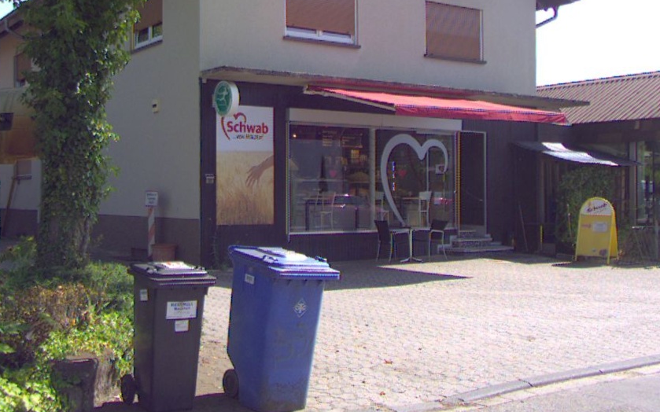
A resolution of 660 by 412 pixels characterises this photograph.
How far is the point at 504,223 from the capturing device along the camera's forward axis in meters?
20.3

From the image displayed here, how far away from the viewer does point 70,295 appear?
19.1 feet

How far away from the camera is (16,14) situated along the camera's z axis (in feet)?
26.8

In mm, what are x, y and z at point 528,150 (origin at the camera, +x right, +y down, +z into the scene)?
(4856, -1377, 20824)

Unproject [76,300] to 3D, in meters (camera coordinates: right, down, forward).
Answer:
(-2.18, 0.79, 6.43)

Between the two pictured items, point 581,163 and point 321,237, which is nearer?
point 321,237

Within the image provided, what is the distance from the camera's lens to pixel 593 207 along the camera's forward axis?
59.5ft

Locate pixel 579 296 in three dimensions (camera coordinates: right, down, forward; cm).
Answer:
(355, 126, 1230)

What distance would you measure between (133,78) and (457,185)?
861cm

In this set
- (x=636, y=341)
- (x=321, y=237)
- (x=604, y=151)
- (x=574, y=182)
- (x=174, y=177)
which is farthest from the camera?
(x=604, y=151)

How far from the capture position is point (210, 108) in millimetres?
14719

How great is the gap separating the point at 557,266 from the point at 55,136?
11.0 meters

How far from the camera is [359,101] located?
56.2ft

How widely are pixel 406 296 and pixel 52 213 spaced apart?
553 cm

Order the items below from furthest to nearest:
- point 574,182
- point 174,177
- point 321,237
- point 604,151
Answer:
point 604,151 → point 574,182 → point 321,237 → point 174,177

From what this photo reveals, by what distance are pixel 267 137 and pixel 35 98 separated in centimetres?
779

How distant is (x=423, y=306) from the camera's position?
10648mm

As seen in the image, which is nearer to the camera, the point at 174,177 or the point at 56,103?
the point at 56,103

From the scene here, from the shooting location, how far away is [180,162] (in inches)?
592

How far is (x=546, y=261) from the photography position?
1691 cm

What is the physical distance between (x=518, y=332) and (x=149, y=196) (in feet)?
28.4

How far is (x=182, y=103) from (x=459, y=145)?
8044 mm

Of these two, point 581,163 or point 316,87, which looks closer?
point 316,87
